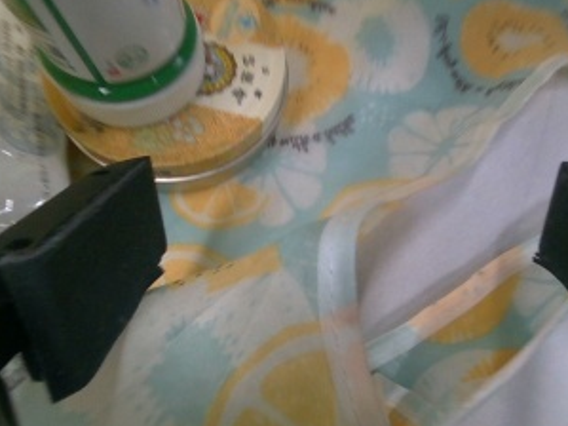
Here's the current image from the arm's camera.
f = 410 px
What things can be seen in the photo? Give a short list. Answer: fruit-patterned cloth, round tin, white and green container, clear plastic, black gripper jaws
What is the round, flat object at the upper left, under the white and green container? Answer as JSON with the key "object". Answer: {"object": "tin"}
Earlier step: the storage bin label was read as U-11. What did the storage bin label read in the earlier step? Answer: U-11
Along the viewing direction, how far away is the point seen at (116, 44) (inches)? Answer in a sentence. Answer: From the lens, the point seen at (116, 44) is about 3.7 inches away.
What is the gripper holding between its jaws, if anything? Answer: nothing
